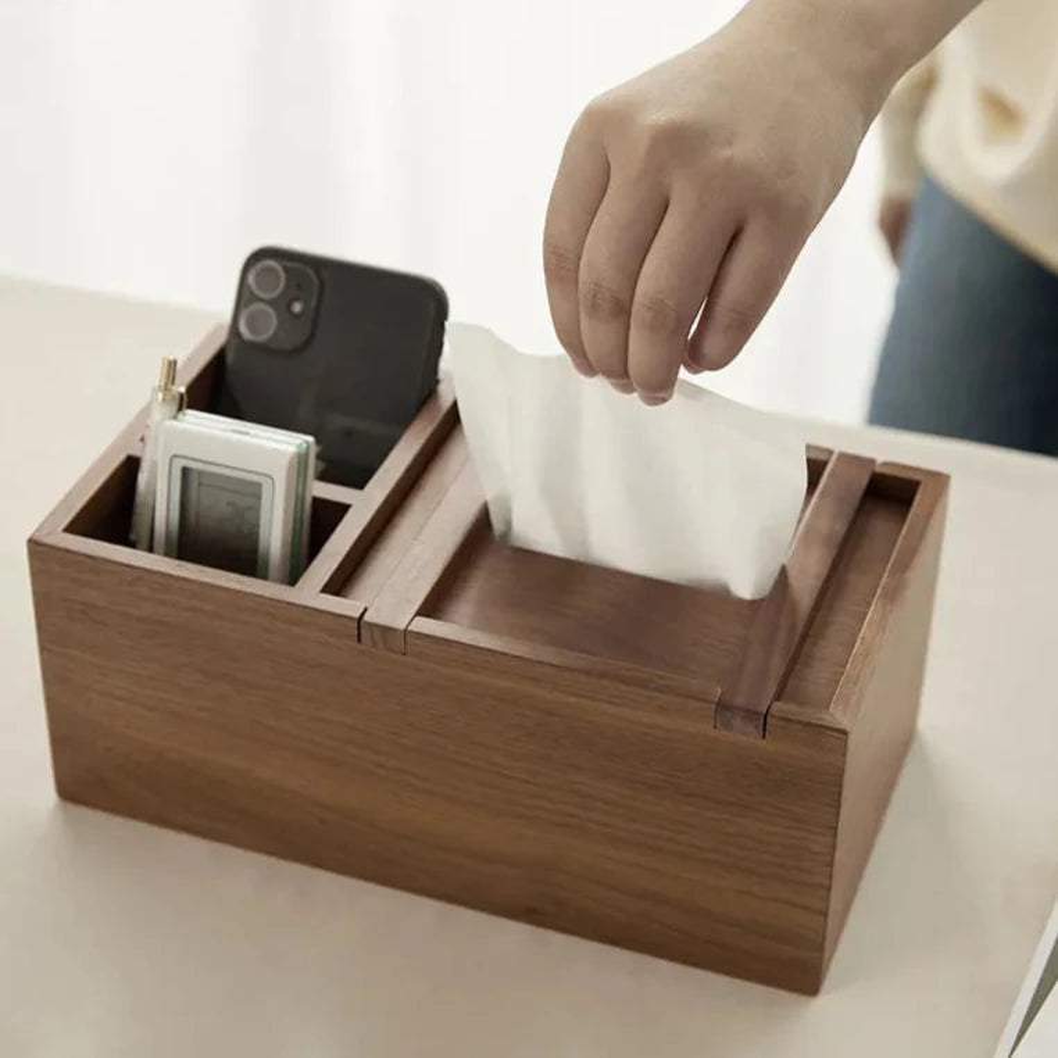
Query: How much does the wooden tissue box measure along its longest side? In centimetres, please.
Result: 28.9
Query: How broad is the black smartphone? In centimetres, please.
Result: 7.8
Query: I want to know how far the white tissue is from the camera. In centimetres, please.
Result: 107.0
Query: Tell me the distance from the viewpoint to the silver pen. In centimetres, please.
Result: 108.9
